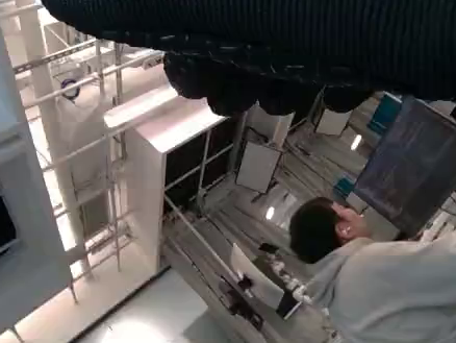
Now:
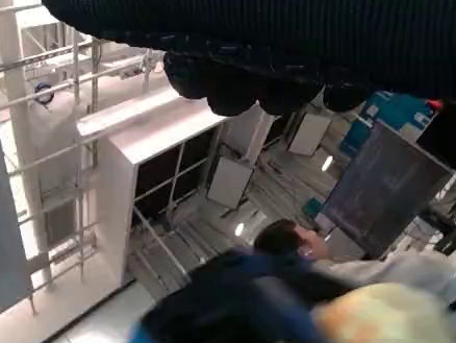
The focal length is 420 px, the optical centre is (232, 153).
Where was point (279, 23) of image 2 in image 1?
on the gripper
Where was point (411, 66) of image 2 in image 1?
on the gripper
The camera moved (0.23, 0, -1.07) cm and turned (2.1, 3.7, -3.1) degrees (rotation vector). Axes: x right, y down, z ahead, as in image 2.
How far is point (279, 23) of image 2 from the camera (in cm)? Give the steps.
Match in image 1: it moves with the camera, so can't triangulate
Depth by eye ≈ 6.4 cm
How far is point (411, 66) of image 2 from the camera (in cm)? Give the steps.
Match in image 1: it moves with the camera, so can't triangulate
Depth by eye ≈ 5.9 cm
